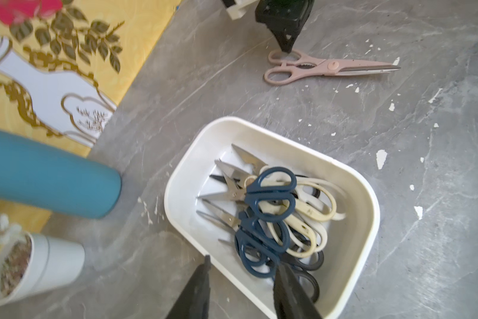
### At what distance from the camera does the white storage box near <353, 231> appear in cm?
approximately 22.6 centimetres

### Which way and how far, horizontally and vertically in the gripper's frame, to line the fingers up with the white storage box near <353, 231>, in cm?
right: 12.9 centimetres and down: 7.9 centimetres

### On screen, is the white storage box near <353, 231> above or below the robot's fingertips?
above

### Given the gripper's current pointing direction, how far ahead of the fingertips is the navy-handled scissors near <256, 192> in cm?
approximately 15.8 centimetres

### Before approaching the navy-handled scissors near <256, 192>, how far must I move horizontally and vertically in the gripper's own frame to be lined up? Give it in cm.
right: 2.3 centimetres and down: 6.5 centimetres

